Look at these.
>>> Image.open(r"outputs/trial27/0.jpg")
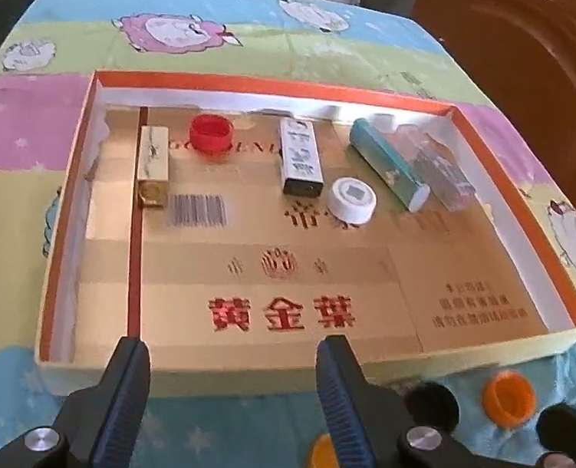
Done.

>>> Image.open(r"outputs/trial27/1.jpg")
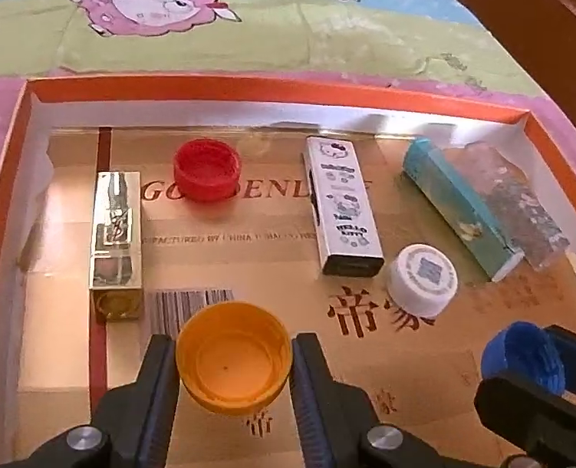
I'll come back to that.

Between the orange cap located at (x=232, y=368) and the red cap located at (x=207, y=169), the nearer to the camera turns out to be the orange cap.
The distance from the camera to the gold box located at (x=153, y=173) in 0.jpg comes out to 25.5 cm.
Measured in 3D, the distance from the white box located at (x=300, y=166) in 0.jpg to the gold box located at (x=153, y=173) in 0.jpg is 9.6 cm.
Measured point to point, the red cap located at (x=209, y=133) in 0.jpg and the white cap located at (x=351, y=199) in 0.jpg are 11.3 cm apart.
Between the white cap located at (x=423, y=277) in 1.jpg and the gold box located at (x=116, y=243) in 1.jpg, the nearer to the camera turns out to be the gold box.
